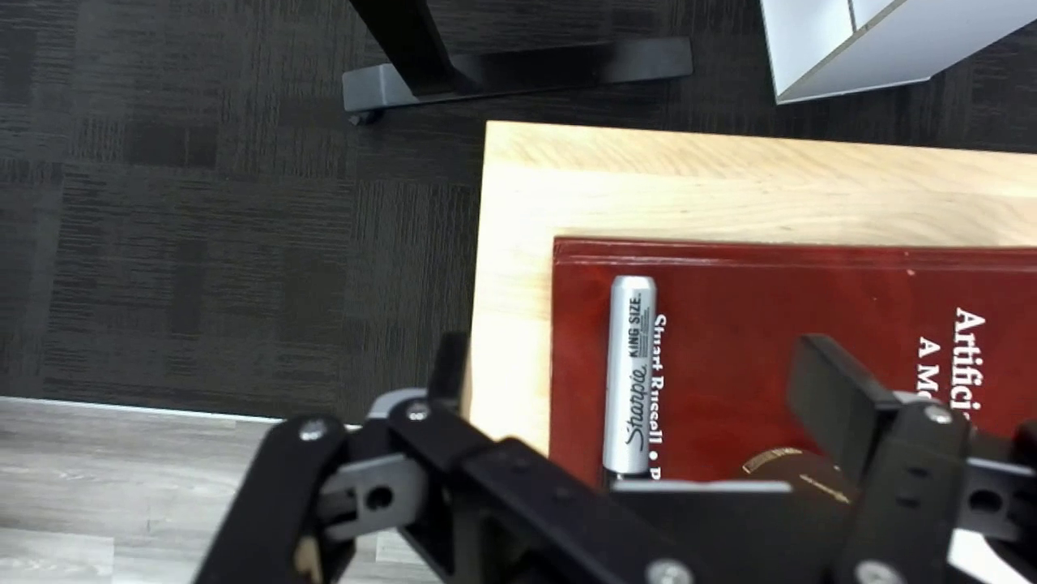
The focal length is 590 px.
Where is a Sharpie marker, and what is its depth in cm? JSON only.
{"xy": [630, 373], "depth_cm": 27.7}
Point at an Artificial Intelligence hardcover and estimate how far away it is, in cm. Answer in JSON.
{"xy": [745, 341], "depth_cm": 28.7}
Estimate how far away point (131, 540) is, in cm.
120.5
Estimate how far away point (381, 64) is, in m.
1.193
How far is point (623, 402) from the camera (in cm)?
27.8
